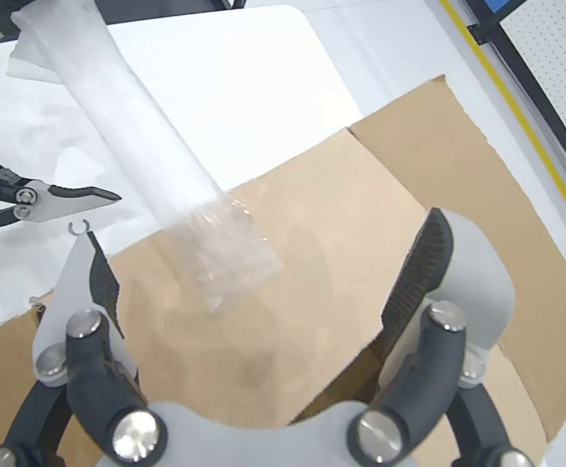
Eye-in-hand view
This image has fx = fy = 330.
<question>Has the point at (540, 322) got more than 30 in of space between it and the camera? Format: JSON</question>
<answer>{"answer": false}</answer>
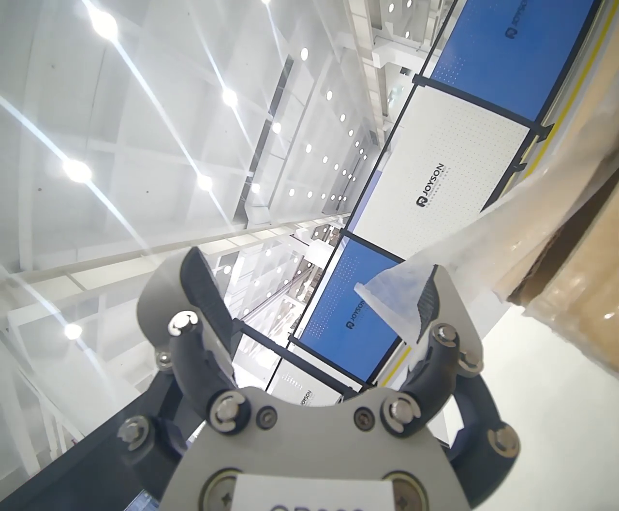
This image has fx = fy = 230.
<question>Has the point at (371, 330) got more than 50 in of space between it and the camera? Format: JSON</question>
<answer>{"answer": true}</answer>
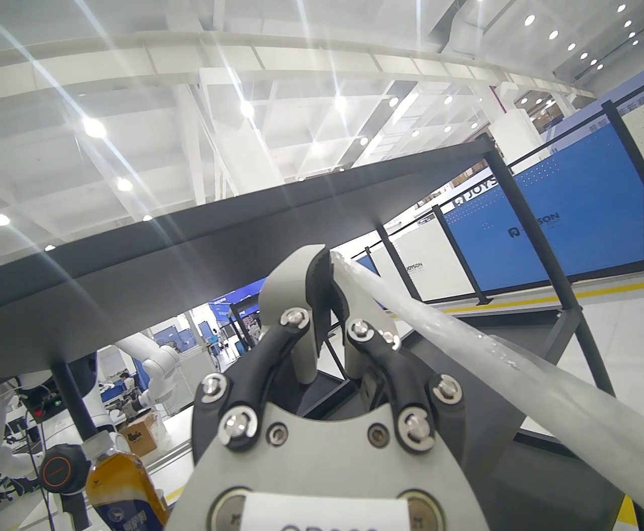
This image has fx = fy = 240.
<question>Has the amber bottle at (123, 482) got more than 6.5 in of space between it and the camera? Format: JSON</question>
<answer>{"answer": true}</answer>
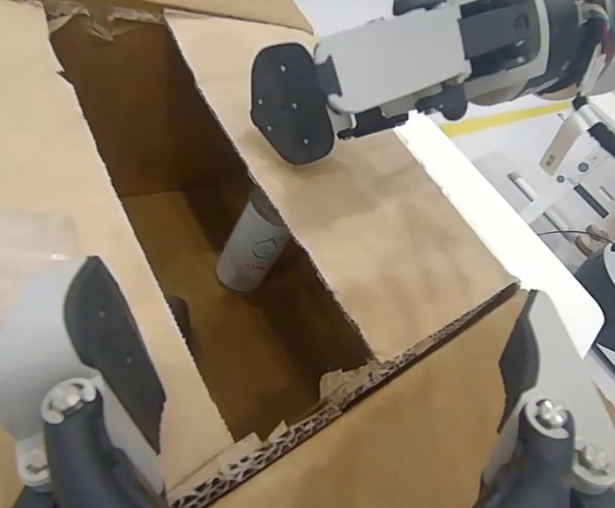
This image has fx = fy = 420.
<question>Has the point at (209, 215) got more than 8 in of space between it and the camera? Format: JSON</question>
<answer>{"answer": true}</answer>
